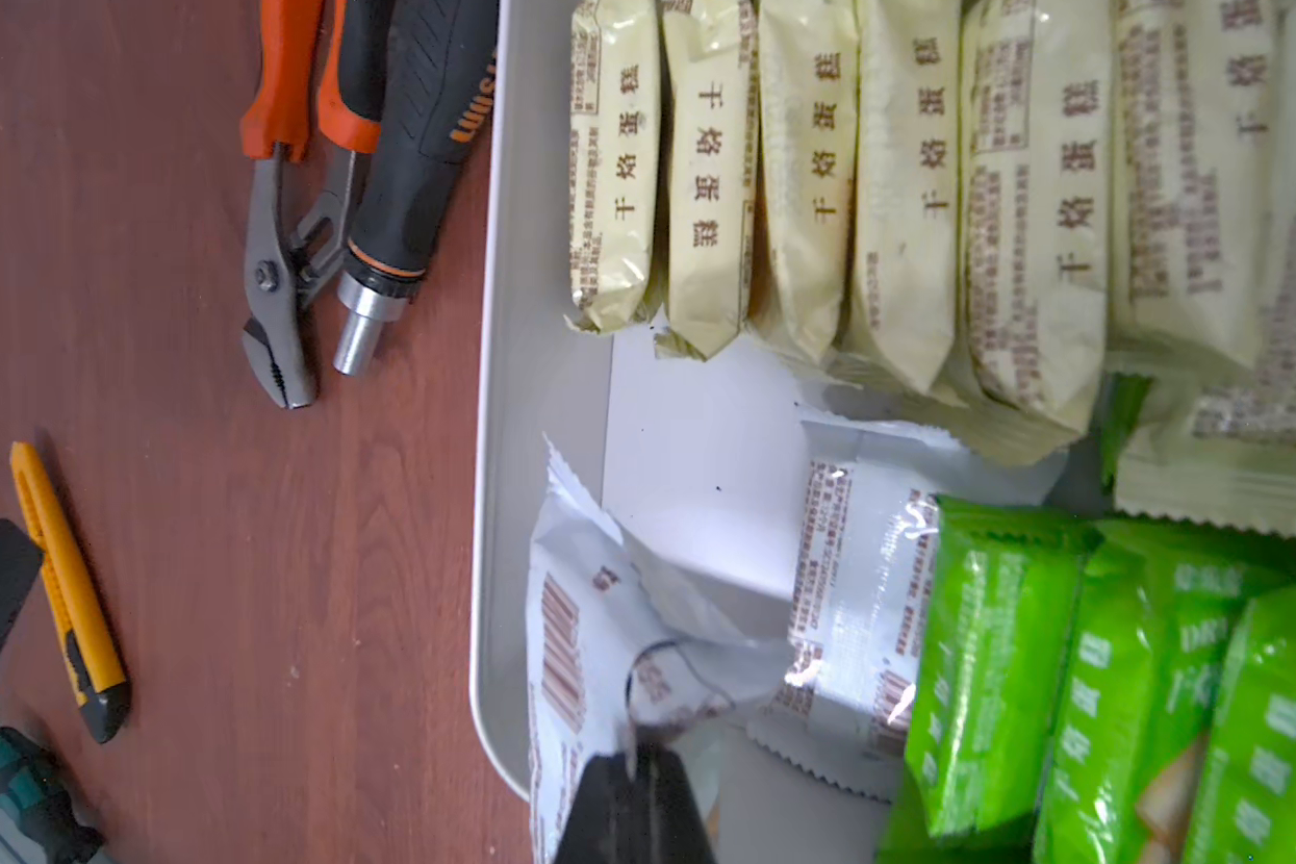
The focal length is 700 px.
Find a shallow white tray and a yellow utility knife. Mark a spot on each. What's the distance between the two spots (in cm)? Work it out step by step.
Shallow white tray: at (496, 392), depth ≈ 16.1 cm
Yellow utility knife: at (64, 585), depth ≈ 37.1 cm
Offset in the image plane ≈ 28.8 cm
Depth offset = 37.1 − 16.1 = 21.0 cm
Total distance = √(offset in the image plane² + depth offset²) = √(28.8² + 21.0²) = 35.6 cm
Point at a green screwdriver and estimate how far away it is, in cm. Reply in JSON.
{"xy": [27, 783], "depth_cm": 41.2}
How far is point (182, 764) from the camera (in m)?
0.355
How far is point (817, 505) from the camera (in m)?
0.170
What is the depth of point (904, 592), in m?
0.159
